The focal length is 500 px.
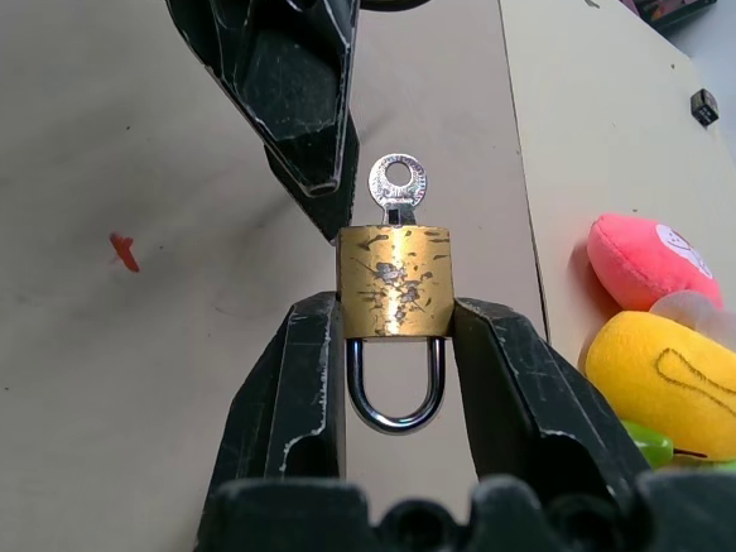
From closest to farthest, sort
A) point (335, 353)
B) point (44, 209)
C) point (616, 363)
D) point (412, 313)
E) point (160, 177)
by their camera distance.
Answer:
point (335, 353) < point (412, 313) < point (44, 209) < point (160, 177) < point (616, 363)

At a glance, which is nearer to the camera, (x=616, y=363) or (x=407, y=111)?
(x=616, y=363)

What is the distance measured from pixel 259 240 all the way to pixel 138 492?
0.104 m

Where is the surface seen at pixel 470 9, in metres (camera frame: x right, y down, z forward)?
(0.084, -0.218, 0.405)

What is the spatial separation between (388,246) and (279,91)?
0.118 feet

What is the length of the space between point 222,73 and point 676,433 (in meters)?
0.272

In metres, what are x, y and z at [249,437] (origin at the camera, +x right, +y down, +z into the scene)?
(-0.015, 0.021, 0.063)

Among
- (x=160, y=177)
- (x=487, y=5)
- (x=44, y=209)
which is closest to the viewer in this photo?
(x=44, y=209)

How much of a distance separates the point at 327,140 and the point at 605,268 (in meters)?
0.248

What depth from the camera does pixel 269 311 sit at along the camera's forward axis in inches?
7.69

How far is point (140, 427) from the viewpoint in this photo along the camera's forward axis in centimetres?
15.4

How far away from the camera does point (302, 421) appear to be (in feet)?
0.204

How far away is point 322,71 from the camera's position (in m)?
0.091

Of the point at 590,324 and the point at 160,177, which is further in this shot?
the point at 590,324

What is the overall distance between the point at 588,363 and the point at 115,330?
0.770 feet

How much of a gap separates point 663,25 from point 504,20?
45.3 cm

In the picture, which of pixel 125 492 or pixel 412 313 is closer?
pixel 412 313

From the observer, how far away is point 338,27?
8.5cm

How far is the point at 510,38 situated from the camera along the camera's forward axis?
1.378 feet

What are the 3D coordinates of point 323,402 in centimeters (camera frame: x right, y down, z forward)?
(-0.6, 1.7, 6.4)

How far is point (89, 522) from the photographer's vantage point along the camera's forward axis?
13.7 centimetres

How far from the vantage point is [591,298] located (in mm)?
313

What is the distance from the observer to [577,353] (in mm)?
282
